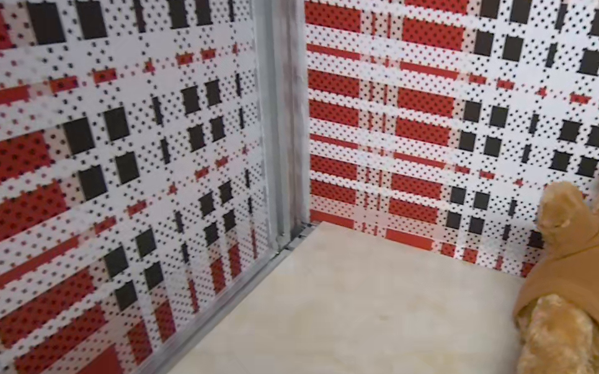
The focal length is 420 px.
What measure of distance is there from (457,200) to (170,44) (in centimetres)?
34.1

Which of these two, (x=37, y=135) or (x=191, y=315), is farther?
(x=191, y=315)

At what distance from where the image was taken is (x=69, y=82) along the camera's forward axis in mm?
342

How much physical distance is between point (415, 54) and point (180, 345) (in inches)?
14.86

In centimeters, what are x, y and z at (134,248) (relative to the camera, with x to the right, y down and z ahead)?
(-13.4, 5.3, 40.8)

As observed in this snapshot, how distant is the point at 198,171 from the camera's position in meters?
0.462

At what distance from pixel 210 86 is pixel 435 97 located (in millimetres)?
238

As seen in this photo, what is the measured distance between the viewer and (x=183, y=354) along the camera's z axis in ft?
1.285

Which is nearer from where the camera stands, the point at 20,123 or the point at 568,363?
the point at 568,363

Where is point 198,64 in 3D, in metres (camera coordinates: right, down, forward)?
(-0.084, -0.102, 0.440)

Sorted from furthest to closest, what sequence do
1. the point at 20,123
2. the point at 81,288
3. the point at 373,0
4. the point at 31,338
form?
the point at 373,0 > the point at 81,288 > the point at 31,338 > the point at 20,123

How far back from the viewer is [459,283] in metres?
0.452

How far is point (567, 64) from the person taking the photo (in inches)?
15.58

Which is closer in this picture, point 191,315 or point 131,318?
point 131,318

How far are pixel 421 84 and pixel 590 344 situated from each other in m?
0.319

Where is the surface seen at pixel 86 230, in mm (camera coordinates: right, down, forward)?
(-152, 35, 369)

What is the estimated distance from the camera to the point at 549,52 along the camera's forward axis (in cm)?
40.1

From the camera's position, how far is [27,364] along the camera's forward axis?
1.126 feet

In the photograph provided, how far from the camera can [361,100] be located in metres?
0.525

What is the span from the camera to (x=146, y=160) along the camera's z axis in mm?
404

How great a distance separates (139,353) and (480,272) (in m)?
0.371

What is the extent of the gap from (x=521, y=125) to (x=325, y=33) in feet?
0.812

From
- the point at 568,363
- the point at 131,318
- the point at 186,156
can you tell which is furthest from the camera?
the point at 186,156
